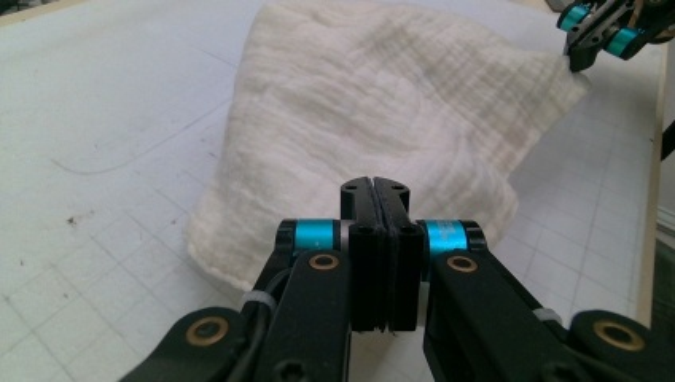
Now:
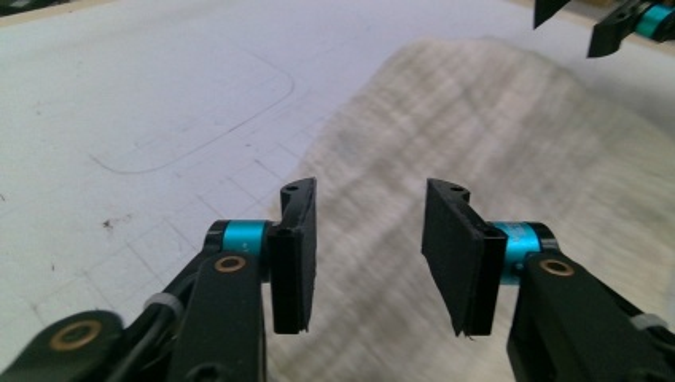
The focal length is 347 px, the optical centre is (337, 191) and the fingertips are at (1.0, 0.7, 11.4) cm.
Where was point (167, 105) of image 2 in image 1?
[125, 107]
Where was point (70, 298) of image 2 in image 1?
[40, 288]
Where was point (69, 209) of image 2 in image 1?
[34, 209]
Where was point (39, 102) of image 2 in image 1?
[1, 112]
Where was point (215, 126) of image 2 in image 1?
[171, 124]
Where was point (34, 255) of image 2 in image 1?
[3, 253]
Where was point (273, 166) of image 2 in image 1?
[227, 158]
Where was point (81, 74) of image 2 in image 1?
[39, 81]
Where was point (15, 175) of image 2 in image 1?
out of view
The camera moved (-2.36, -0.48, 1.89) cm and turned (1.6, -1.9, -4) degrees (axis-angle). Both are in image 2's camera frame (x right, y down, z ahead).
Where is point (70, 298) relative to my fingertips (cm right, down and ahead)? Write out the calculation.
Same point in image 1: (40, 288)
Lens distortion: small
Corrected for the turn = (40, 288) rotated by (-1.6, 1.9, 4) degrees = (51, 275)
Shift in y = 275 - 298 = -23 px
Pixels from centre = 275 - 191 = 84 px
Depth = (focal length * move down - pixels from centre * move ahead) / shift = (347 * (-0.48) - 84 * 1.89) / (-23) = (-166.56 - 158.76) / (-23) = -325.32 / (-23) = 14.1 cm
Right of the camera ≈ -11.0 cm
Down from the camera ≈ 4.4 cm
From the fingertips = (right, down, depth) - fingertips = (-11.0, 4.4, 14.1) - (1.0, 0.7, 11.4) = (-12.0, 3.7, 2.7) cm
Is that point where the fingertips would close? no
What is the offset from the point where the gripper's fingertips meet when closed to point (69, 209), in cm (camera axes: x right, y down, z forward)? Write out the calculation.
Same point in image 1: (34, 209)
Lens distortion: small
Corrected for the turn = (34, 209) rotated by (-1.6, 1.9, 4) degrees = (53, 198)
Shift in x = 53 - 69 = -16 px
Pixels from centre = 53 - 337 = -284 px
Depth = (focal length * move right - pixels from centre * move ahead) / shift = (347 * (-2.36) - (-284) * 1.89) / (-16) = (-818.92 - (-536.76)) / (-16) = -282.16 / (-16) = 17.6 cm
Right of the camera ≈ -13.8 cm
Down from the camera ≈ 0.9 cm
From the fingertips = (right, down, depth) - fingertips = (-13.8, 0.9, 17.6) - (1.0, 0.7, 11.4) = (-14.8, 0.2, 6.2) cm
Is that point where the fingertips would close? no
